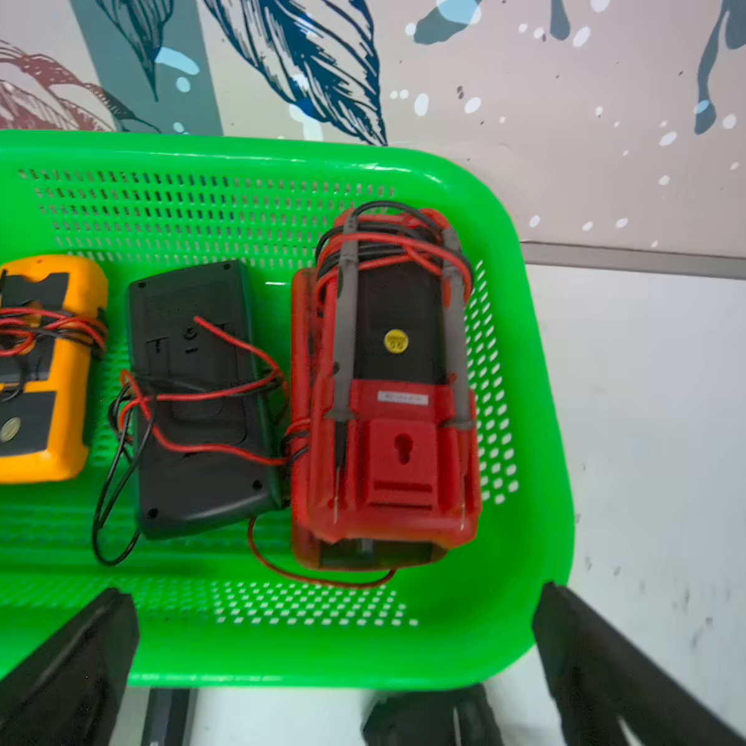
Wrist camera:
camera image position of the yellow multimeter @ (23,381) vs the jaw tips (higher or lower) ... Higher
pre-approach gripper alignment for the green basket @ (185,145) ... Left 0.094 metres / up 0.088 metres
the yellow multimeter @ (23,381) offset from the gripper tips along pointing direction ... 0.154 metres
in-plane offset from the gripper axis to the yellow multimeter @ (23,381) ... Left 0.184 metres / down 0.028 metres
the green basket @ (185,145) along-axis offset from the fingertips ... 0.231 metres
